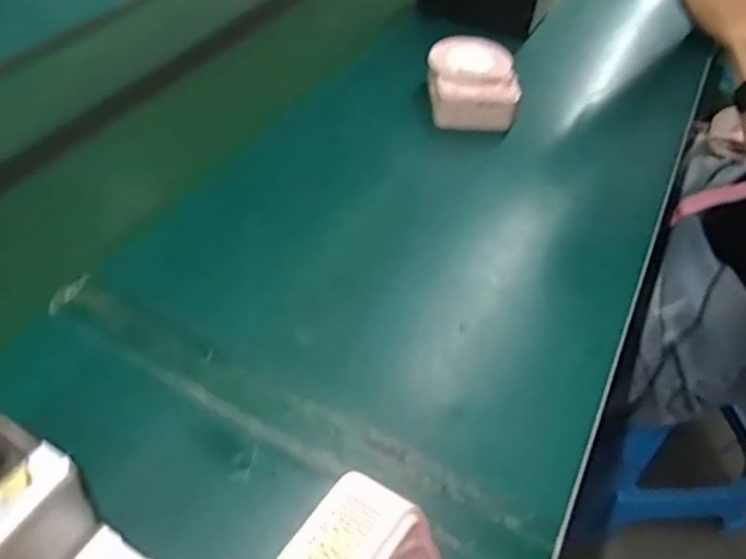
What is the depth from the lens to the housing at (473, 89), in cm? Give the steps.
Edge pixels: (473, 36), (473, 131)
Physical size across the line of sight ≈ 11.9 cm
Apparent size = 131 − 36 = 95 px
Focal length ≈ 650 px
Distance from the camera = focal length × physical size / apparent size = 650 × 11.9 / 95 = 81.4 cm
